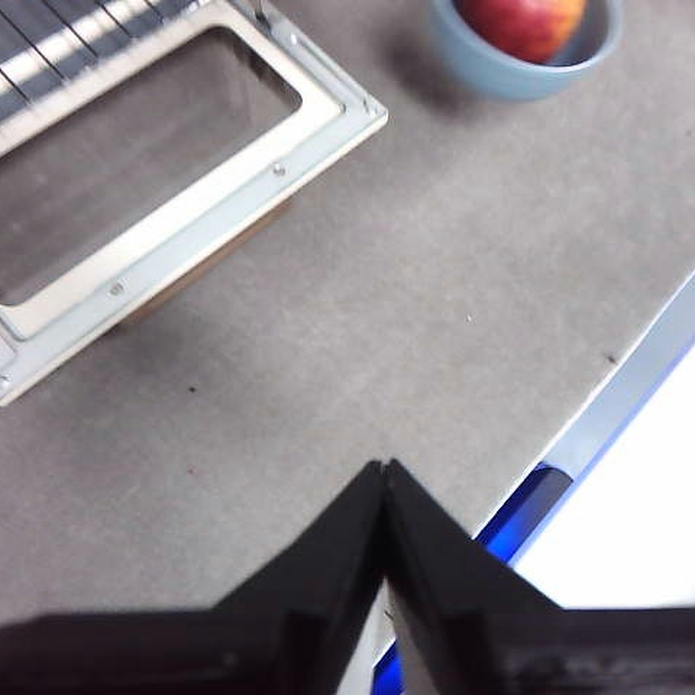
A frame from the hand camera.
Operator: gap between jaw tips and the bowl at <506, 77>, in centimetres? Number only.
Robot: 37.1
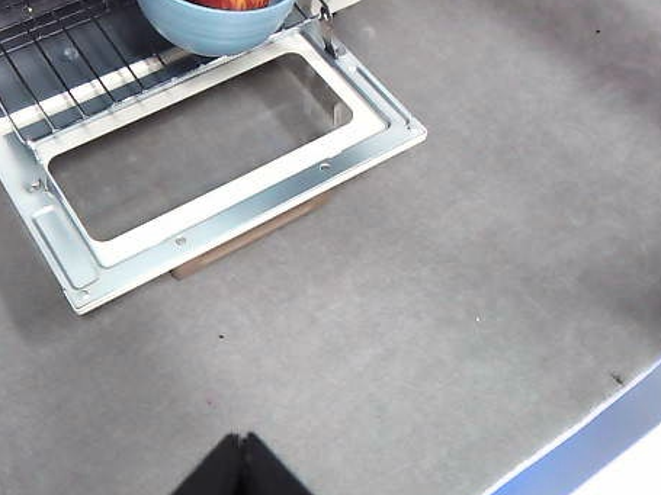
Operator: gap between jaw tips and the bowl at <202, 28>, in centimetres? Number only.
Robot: 39.7
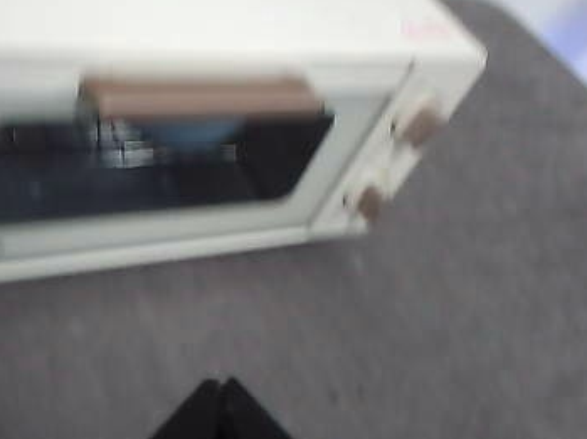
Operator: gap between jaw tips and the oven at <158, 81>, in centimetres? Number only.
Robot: 29.1
